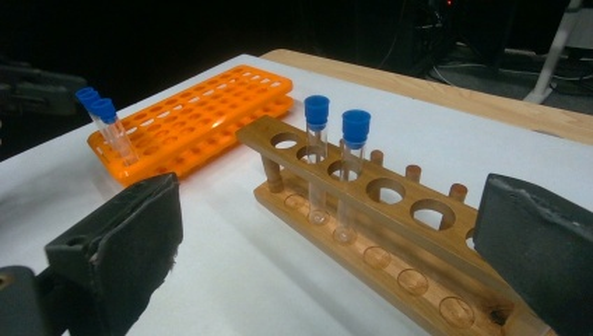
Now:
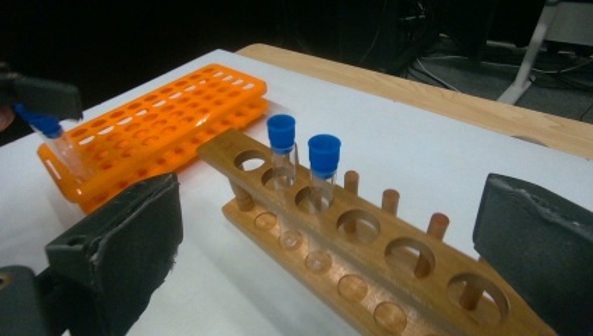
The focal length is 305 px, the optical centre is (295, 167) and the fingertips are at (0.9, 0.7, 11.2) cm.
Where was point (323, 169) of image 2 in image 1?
[355, 139]
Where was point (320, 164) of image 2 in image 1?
[352, 134]
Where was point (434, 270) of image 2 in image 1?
[454, 224]
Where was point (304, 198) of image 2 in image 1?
[335, 169]
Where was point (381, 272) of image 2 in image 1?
[406, 225]
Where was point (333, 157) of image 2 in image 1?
[364, 128]
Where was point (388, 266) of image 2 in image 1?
[413, 220]
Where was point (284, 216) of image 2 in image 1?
[317, 186]
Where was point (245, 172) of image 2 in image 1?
[281, 150]
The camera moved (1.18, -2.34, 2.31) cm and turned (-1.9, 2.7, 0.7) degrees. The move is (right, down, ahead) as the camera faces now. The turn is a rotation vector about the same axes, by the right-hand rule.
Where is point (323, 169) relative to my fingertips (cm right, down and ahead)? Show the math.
Match in image 1: (355, 139)
Lens distortion: small
With the camera's turn undone = (355, 139) rotated by (1.9, -2.7, -0.7) degrees = (340, 128)
Parallax in y = 128 - 169 = -41 px
Pixels from centre = 128 - 167 = -39 px
Depth = (focal length · move down - pixels from centre · move ahead) / parallax = (305 · (-2.34) - (-39) · 2.31) / (-41) = (-713.7 - (-90.09)) / (-41) = -623.61 / (-41) = 15.2 cm
Right of the camera = (x - centre x) · depth / focal length = (323 - 295) · 15.2 / 305 = 1.4 cm
Down from the camera = (y - centre y) · depth / focal length = (169 - 167) · 15.2 / 305 = 0.1 cm
From the fingertips = (right, down, depth) - fingertips = (1.4, 0.1, 15.2) - (0.9, 0.7, 11.2) = (0.5, -0.6, 4.0) cm
Between the fingers? no
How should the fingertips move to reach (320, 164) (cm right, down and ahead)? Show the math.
Match in image 1: (352, 134)
Lens distortion: small
With the camera's turn undone = (352, 134) rotated by (1.9, -2.7, -0.7) degrees = (337, 123)
Parallax in y = 123 - 164 = -41 px
Pixels from centre = 123 - 167 = -44 px
Depth = (focal length · move down - pixels from centre · move ahead) / parallax = (305 · (-2.34) - (-44) · 2.31) / (-41) = (-713.7 - (-101.64)) / (-41) = -612.06 / (-41) = 14.9 cm
Right of the camera = (x - centre x) · depth / focal length = (320 - 295) · 14.9 / 305 = 1.2 cm
Down from the camera = (y - centre y) · depth / focal length = (164 - 167) · 14.9 / 305 = -0.1 cm
From the fingertips = (right, down, depth) - fingertips = (1.2, -0.1, 14.9) - (0.9, 0.7, 11.2) = (0.3, -0.8, 3.7) cm
Between the fingers? no
